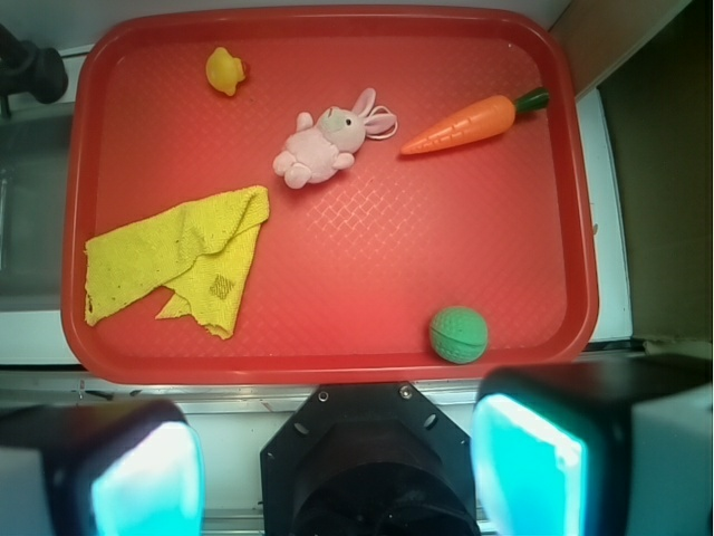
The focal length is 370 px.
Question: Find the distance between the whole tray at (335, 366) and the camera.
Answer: Maybe 26.1 centimetres.

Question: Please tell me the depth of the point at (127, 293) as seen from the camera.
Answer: It's about 27.1 centimetres away.

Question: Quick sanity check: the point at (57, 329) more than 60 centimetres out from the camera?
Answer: no

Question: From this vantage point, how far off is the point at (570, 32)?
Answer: Roughly 29.3 centimetres from the viewpoint.

